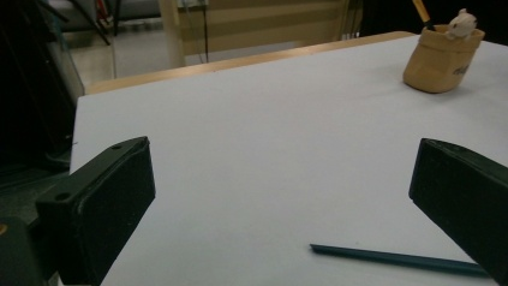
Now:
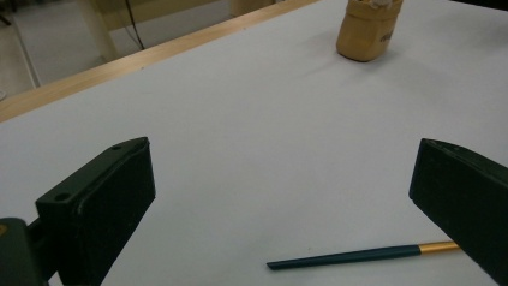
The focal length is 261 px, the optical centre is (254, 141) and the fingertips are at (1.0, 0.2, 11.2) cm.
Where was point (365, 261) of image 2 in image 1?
[421, 268]
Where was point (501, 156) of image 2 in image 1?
out of view
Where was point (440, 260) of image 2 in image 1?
out of view
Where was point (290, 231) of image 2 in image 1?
[337, 222]
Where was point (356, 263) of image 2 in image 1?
[409, 268]
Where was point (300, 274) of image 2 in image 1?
[346, 265]
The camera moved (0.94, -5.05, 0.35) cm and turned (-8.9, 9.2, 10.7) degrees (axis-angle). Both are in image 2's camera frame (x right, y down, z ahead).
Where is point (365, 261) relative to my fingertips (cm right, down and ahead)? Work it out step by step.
In image 1: (421, 268)
Lens distortion: small
Without the rotation = (421, 268) rotated by (8.9, -9.2, -10.7) degrees = (375, 188)
Disparity in y = 188 - 261 = -73 px
Pixels from centre = 188 - 141 = 47 px
Depth = (focal length * move down - pixels from centre * move ahead) / disparity = (261 * (-5.05) - 47 * 0.35) / (-73) = (-1318.05 - 16.45) / (-73) = -1334.5 / (-73) = 18.3 cm
Right of the camera = (x - centre x) * depth / focal length = (365 - 254) * 18.3 / 261 = 7.8 cm
Down from the camera = (y - centre y) * depth / focal length = (261 - 141) * 18.3 / 261 = 8.4 cm
From the fingertips = (right, down, depth) - fingertips = (7.8, 8.4, 18.3) - (1.0, 0.2, 11.2) = (6.8, 8.2, 7.1) cm
Between the fingers? no
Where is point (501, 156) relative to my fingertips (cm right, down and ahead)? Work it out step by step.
In image 1: out of view, so can't triangulate
Estimated depth ≈ 25.1 cm
Right of the camera ≈ 24.0 cm
Down from the camera ≈ 1.5 cm
From the fingertips = (right, down, depth) - fingertips = (24.0, 1.5, 25.1) - (1.0, 0.2, 11.2) = (23.0, 1.3, 13.9) cm
Between the fingers? no
